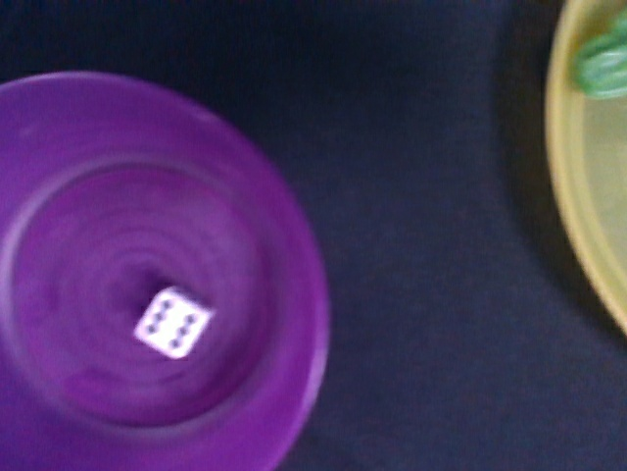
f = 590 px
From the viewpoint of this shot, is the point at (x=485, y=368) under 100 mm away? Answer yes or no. no
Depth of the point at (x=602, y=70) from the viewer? 172 mm
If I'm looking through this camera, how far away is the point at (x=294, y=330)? 179 mm
